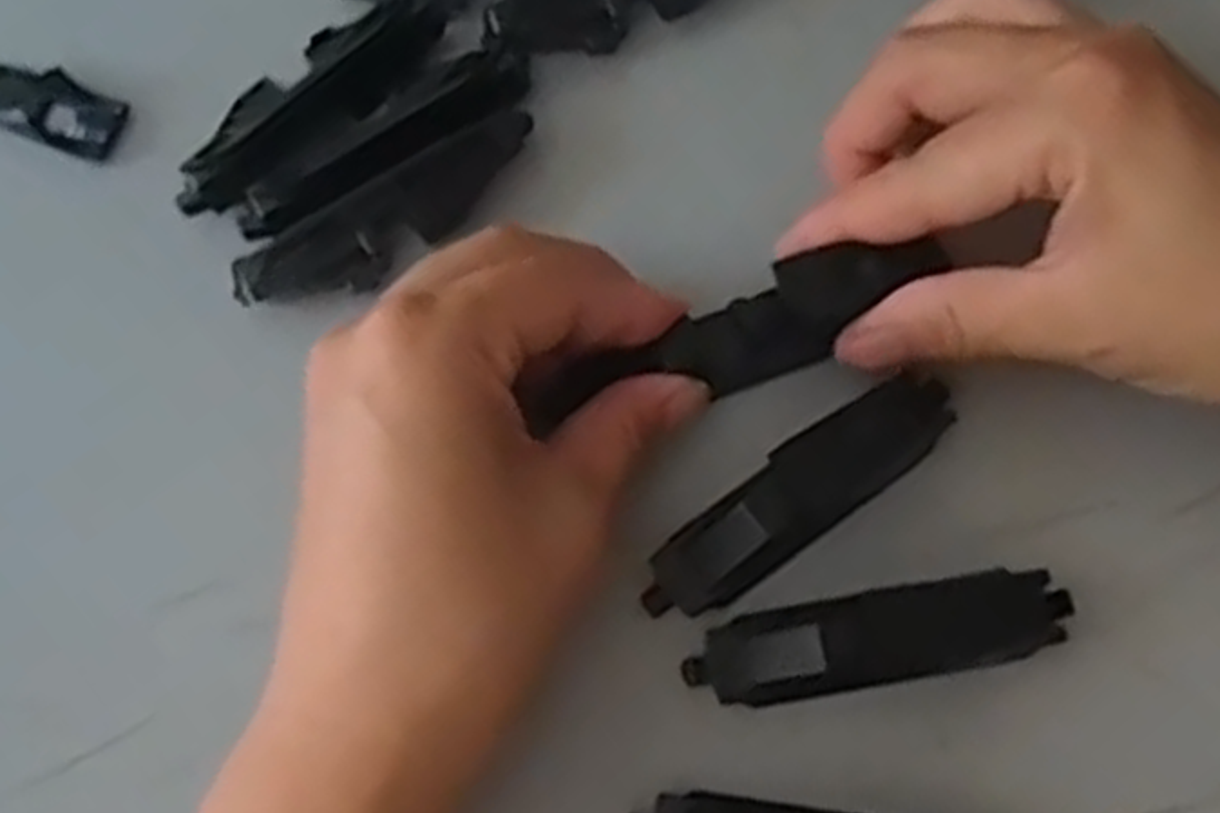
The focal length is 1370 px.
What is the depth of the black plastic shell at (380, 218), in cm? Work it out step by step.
Opposite edges: (237, 301), (533, 128)
Physical span ~ 8.3 cm
Span in pixels = sqrt((533 - 237)**2 + (301 - 128)**2) = 343 px
Depth = focal length * physical span / span in pixels = 1370 * 8.3 / 343 = 33.2 cm
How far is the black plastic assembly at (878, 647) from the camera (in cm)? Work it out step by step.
Opposite edges: (680, 672), (1073, 602)
Physical span ~ 8.5 cm
Span in pixels = sqrt((1073 - 680)**2 + (672 - 602)**2) = 399 px
Depth = focal length * physical span / span in pixels = 1370 * 8.5 / 399 = 29.2 cm
